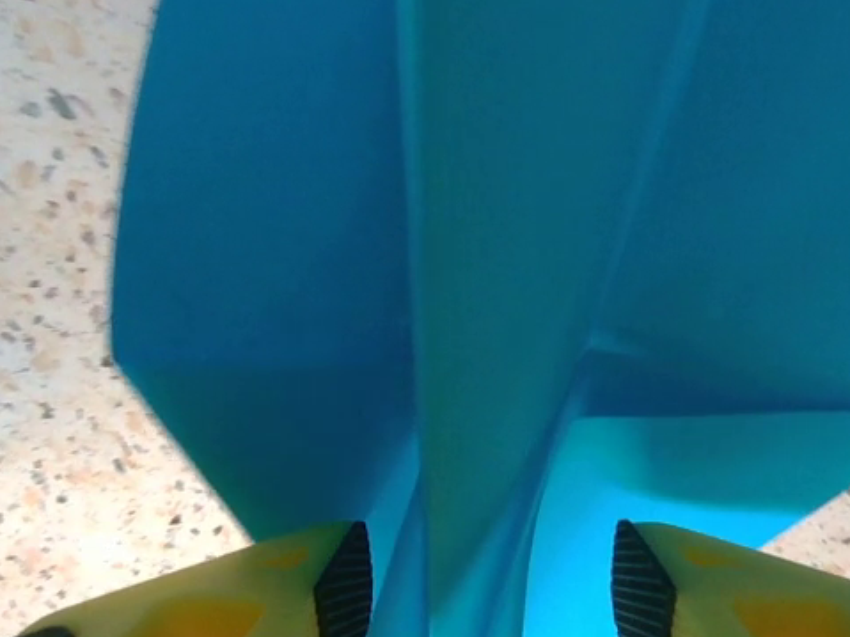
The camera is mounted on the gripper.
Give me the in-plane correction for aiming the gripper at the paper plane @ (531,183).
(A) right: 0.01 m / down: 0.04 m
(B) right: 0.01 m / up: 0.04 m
B
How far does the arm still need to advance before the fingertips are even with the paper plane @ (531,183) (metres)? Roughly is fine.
0.03 m
